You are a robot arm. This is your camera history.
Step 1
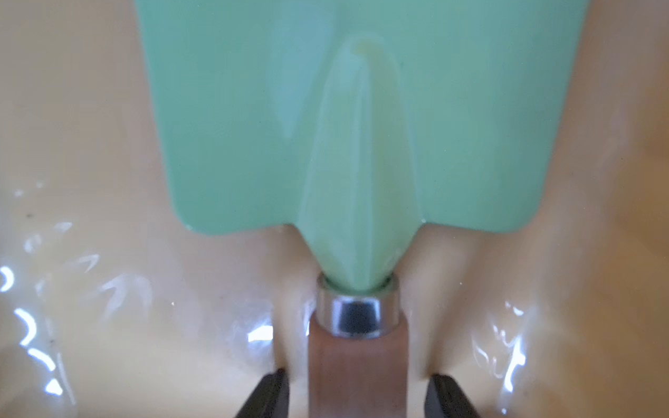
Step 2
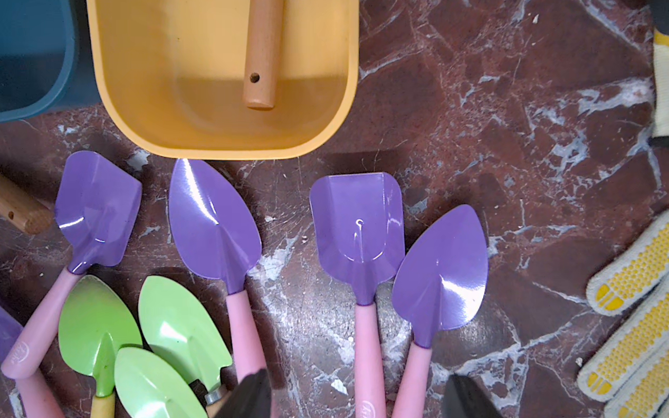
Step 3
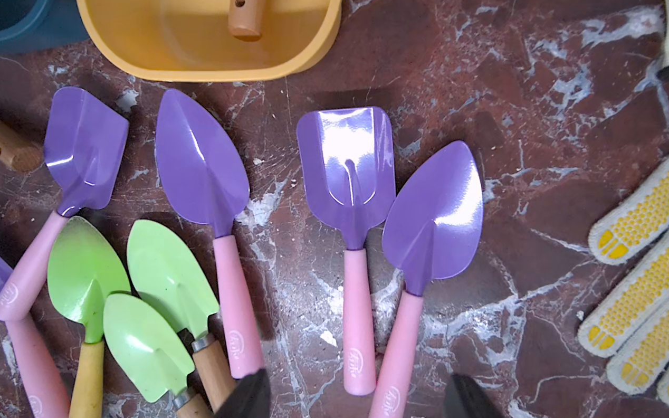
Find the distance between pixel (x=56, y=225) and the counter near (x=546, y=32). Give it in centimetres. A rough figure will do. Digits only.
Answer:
41
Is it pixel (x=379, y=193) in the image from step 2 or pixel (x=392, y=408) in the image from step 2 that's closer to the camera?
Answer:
pixel (x=379, y=193) in the image from step 2
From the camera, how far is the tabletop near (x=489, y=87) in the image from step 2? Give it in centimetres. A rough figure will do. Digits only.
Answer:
25
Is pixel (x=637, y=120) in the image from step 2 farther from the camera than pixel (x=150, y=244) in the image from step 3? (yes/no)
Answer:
no
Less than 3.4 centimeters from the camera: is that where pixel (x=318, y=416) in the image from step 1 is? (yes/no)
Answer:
no
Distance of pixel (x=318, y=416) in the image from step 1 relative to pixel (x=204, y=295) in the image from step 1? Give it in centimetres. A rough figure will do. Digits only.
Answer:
4
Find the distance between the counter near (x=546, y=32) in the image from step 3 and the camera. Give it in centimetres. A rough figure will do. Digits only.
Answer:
23
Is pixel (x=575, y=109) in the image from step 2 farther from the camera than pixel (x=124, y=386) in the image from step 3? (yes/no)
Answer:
no
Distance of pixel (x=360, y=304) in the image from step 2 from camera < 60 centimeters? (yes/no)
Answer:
yes
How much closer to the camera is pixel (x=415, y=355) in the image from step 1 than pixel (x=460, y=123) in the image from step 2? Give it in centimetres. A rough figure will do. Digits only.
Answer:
17
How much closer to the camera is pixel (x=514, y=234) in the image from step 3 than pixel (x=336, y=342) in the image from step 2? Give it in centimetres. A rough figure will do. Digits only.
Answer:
5
